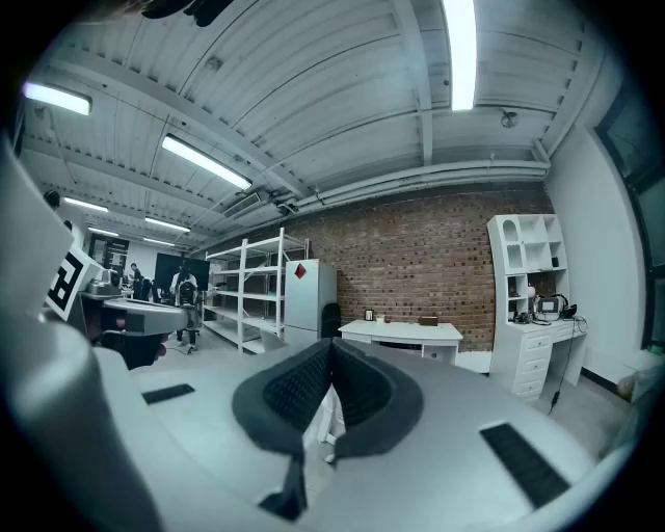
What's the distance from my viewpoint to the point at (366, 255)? 214 cm.
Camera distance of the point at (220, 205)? 286 cm.
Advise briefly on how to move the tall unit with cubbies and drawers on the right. Empty it first and keep it upright.
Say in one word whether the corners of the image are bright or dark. Dark
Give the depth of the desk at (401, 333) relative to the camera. 138 cm.
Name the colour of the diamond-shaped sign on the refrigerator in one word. Red
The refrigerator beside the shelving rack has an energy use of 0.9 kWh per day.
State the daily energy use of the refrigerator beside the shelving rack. The refrigerator uses 0.9 kWh per day.
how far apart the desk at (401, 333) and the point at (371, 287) 77 cm.
